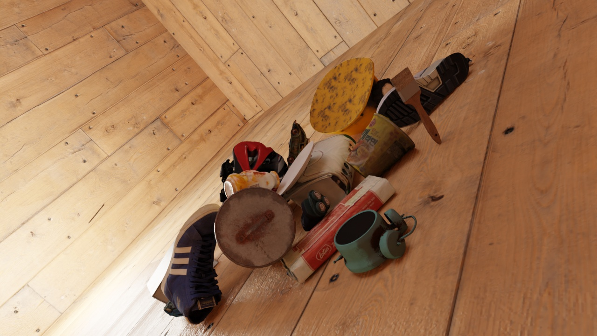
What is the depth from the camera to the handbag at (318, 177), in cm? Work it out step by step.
Edge pixels: (345, 134), (299, 207)
Physical size across the line of sight ≈ 18.2 cm
Size in the image = √((345 − 299)² + (207 − 134)²) = 86 px
Focal length ≈ 430 px
Distance from the camera = focal length × physical size ÷ size in the image = 430 × 18.2 ÷ 86 = 91.0 cm
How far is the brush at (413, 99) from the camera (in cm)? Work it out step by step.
Edge pixels: (398, 73), (441, 142)
Physical size across the line of sight ≈ 14.0 cm
Size in the image = √((441 − 398)² + (142 − 73)²) = 81 px
Distance from the camera = focal length × physical size ÷ size in the image = 430 × 14.0 ÷ 81 = 74.3 cm
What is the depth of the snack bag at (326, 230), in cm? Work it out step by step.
Edge pixels: (287, 273), (387, 180)
Physical size across the line of sight ≈ 23.2 cm
Size in the image = √((387 − 287)² + (273 − 180)²) = 137 px
Distance from the camera = focal length × physical size ÷ size in the image = 430 × 23.2 ÷ 137 = 72.8 cm
